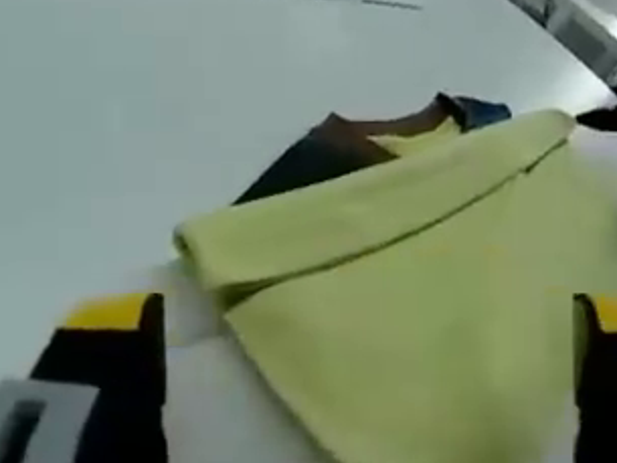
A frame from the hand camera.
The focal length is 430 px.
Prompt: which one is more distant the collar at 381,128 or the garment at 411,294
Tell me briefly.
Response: It would be the collar.

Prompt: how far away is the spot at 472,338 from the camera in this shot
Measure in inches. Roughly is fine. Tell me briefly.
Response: 8 inches or so.

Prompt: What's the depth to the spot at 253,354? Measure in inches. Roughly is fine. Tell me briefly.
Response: 6 inches or so.

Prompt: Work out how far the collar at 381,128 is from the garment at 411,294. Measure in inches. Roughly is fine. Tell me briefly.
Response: That's roughly 5 inches.

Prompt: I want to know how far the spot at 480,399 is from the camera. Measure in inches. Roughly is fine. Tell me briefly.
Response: About 7 inches.

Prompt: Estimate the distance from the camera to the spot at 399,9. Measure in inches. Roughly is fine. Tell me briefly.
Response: Roughly 17 inches.

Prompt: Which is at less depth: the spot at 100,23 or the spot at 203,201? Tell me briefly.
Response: The nearer one is the spot at 203,201.

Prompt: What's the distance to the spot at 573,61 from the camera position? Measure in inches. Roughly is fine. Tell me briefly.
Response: Its depth is about 25 inches.

